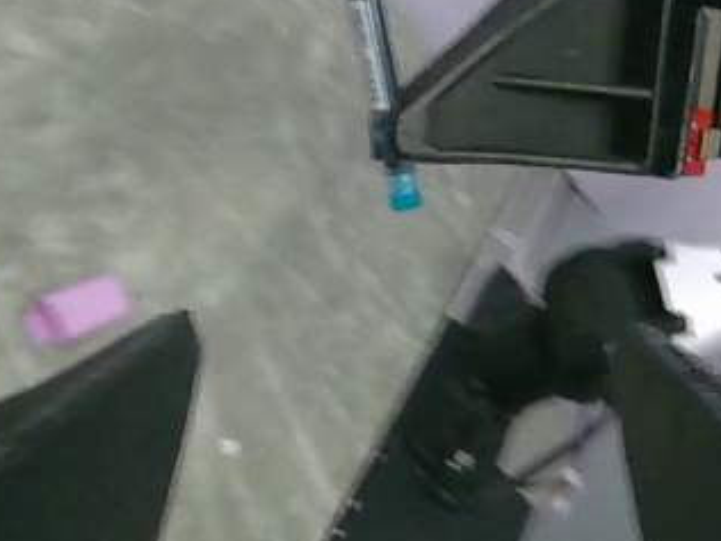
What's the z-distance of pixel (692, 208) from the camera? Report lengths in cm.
80.8
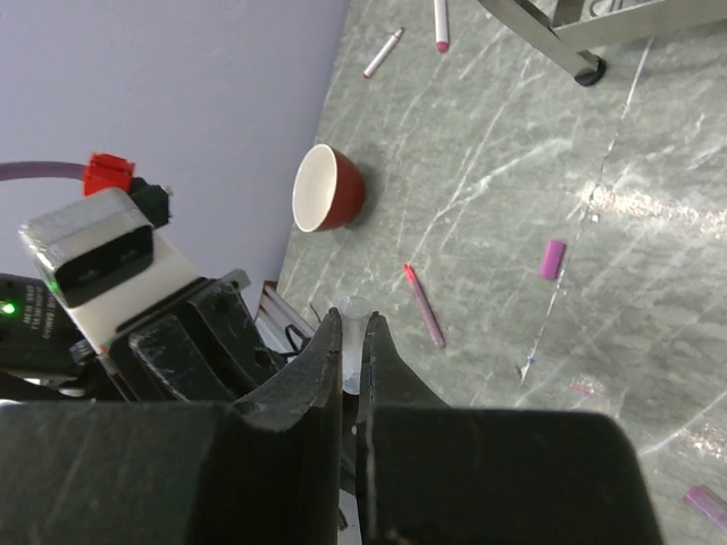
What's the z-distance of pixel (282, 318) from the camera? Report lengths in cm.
74.9
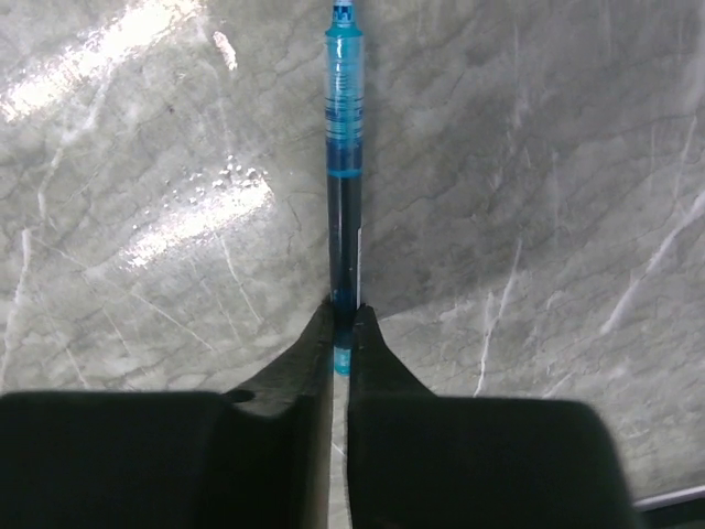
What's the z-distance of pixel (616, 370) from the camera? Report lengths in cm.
17.3
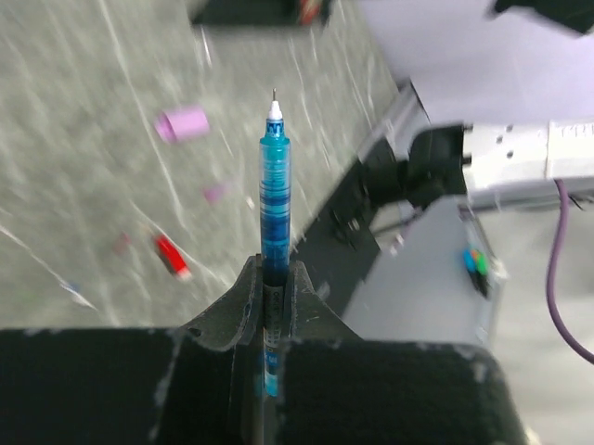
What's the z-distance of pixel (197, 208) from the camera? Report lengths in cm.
33.4
